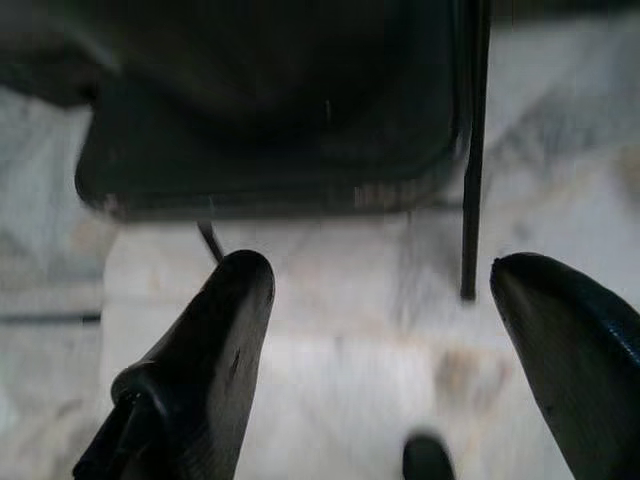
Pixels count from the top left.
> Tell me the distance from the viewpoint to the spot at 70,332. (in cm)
89.5
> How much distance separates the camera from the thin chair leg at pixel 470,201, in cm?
50.9
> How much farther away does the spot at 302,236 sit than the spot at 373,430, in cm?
13.1
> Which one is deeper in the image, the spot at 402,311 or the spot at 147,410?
spot at 402,311
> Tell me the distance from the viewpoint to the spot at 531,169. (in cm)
72.3
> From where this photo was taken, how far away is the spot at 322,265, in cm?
75.6
